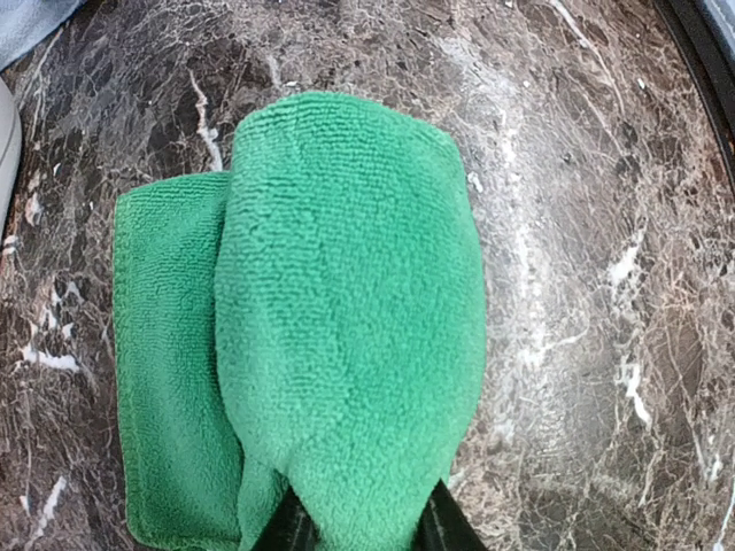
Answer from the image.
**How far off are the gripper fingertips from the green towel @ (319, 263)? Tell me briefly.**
Measured at the fingertips, my distance to the green towel @ (319, 263) is 61 mm.

